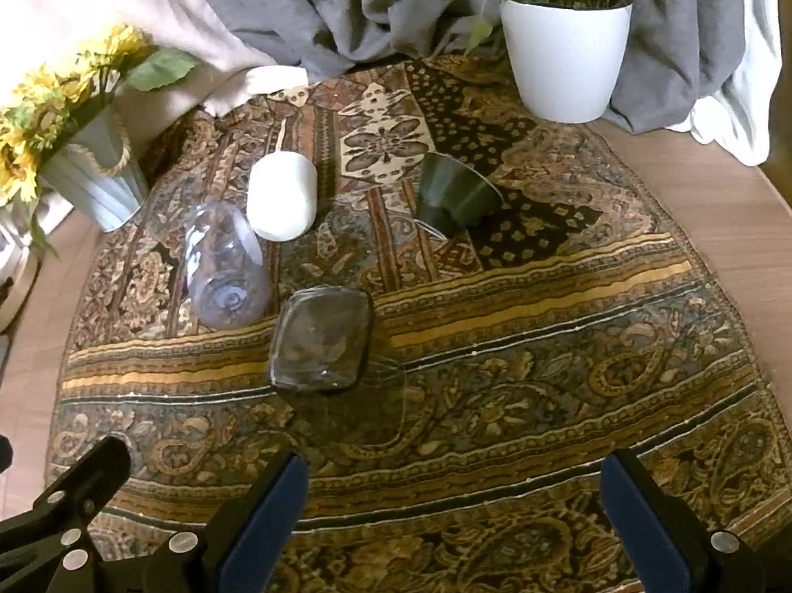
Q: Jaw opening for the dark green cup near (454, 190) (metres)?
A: 0.063 m
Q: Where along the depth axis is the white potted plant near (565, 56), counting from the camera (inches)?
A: 13.7 in
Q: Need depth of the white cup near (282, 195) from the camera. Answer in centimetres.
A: 33.4 cm
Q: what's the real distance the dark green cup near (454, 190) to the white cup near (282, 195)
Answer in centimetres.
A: 15.0 cm
